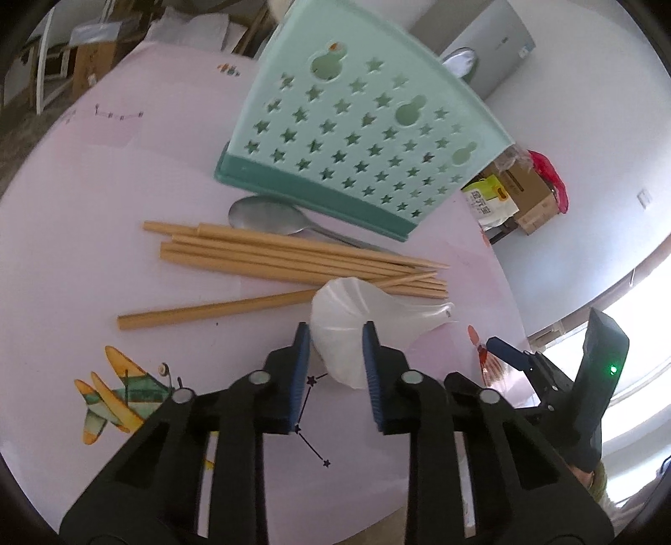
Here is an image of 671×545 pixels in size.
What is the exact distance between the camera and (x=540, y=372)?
17.5 centimetres

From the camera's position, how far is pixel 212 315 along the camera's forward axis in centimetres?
11.3

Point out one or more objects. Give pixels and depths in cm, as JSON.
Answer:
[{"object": "mint star-holed utensil holder", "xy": [357, 138], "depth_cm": 15.6}, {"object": "white plastic rice spoon", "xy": [357, 310], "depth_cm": 14.3}, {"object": "metal spoon", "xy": [264, 216], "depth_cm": 16.3}]

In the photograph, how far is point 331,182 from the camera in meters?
0.18

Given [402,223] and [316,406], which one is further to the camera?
[402,223]

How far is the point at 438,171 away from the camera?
0.19 m

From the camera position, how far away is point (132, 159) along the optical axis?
12.4cm

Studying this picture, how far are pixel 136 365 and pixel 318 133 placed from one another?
0.533 ft

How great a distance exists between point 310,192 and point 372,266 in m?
0.07

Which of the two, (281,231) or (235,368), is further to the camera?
(281,231)

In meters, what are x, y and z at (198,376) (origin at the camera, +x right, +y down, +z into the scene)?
(-0.061, 0.049, 0.095)

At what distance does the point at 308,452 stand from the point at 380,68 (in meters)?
0.20

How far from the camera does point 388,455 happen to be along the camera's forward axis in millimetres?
120

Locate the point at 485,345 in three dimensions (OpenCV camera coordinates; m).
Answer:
(0.164, 0.087, 0.241)

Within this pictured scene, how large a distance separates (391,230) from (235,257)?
15.2 cm

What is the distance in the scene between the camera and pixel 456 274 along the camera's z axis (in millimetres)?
280

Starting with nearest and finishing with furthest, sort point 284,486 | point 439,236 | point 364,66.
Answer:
1. point 284,486
2. point 364,66
3. point 439,236

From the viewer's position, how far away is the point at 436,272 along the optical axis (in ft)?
0.77
